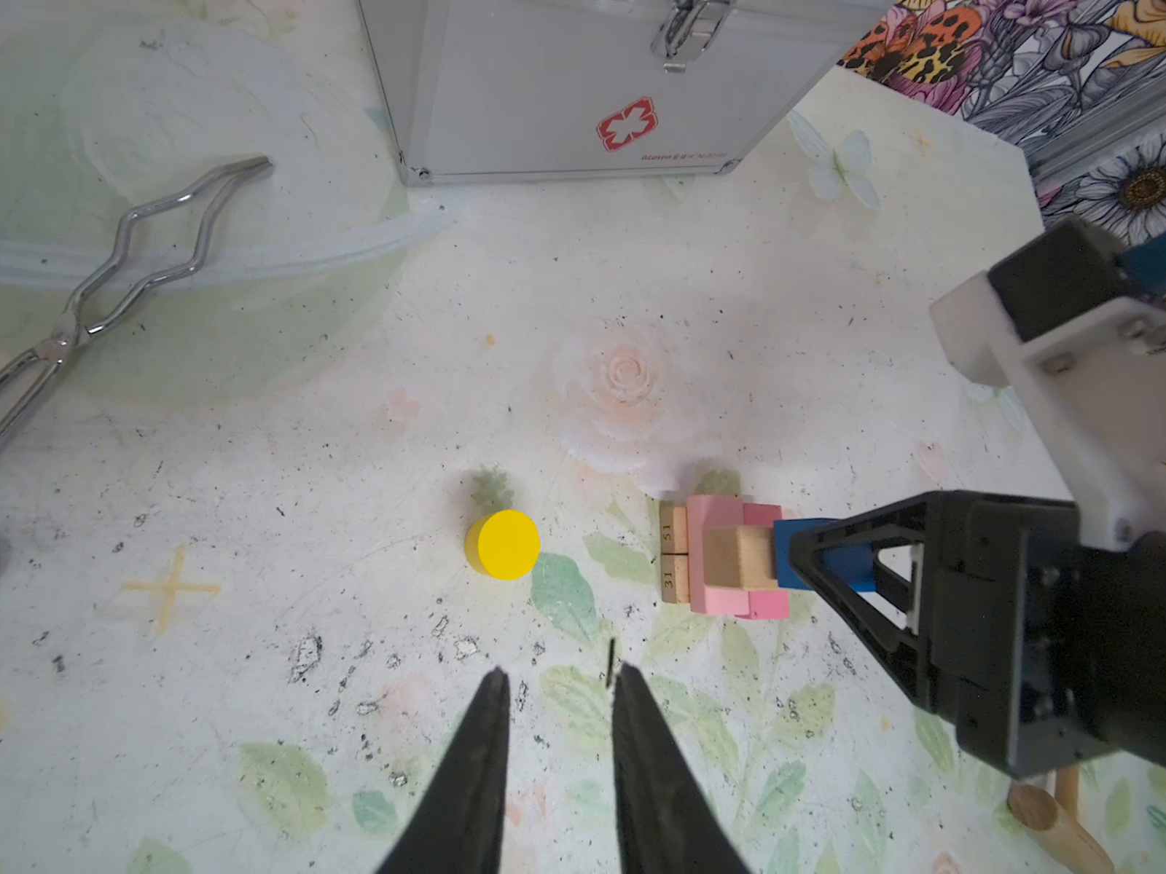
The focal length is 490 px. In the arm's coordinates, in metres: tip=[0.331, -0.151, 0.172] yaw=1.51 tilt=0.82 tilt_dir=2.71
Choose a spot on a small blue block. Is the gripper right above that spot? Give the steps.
Small blue block: pixel (851, 559)
Spot straight below the gripper: (438, 627)
Error right in the picture ≈ 0.166 m
Error up in the picture ≈ 0.027 m
Picture right, in the arm's axes = (cos(yaw), sin(yaw)) = (cos(1.51), sin(1.51)) = (0.061, 0.998)
Picture up, in the arm's axes = (-sin(yaw), cos(yaw)) = (-0.998, 0.061)
Move = error right × picture right + error up × picture up = 0.166 × (0.061, 0.998) + 0.027 × (-0.998, 0.061) = (-0.017, 0.167) m
Goal = tip + move = (0.331, -0.151) + (-0.017, 0.167) = (0.314, 0.016) m
Length of the move = √((-0.017)² + 0.167²) = 0.168 m
Lined up (within 0.02 m)? 0.168 ≥ 0.02, so no
